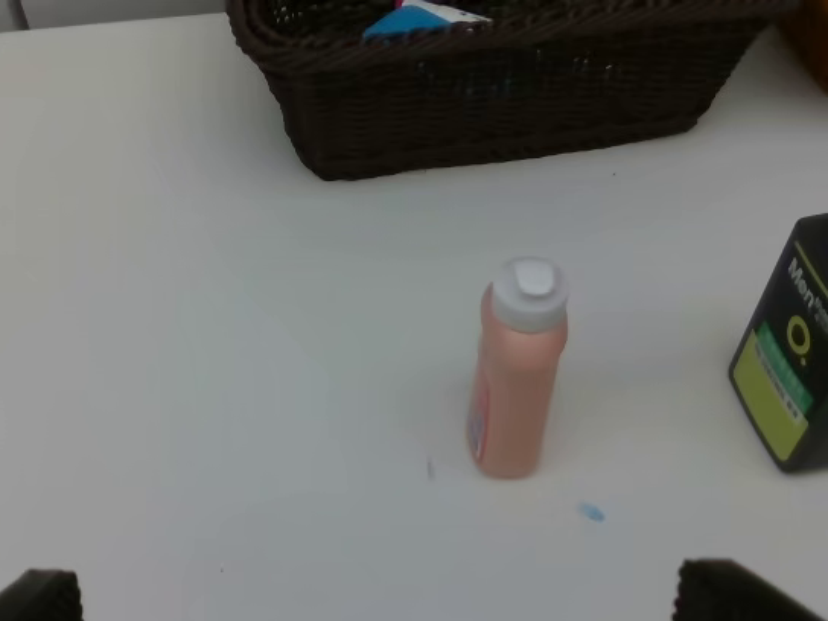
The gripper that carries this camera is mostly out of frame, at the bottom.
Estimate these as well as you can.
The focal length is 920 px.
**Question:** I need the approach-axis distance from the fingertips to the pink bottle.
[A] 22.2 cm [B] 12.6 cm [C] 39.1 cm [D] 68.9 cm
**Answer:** [A] 22.2 cm

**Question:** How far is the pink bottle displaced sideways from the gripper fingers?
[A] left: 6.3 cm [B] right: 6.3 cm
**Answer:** [B] right: 6.3 cm

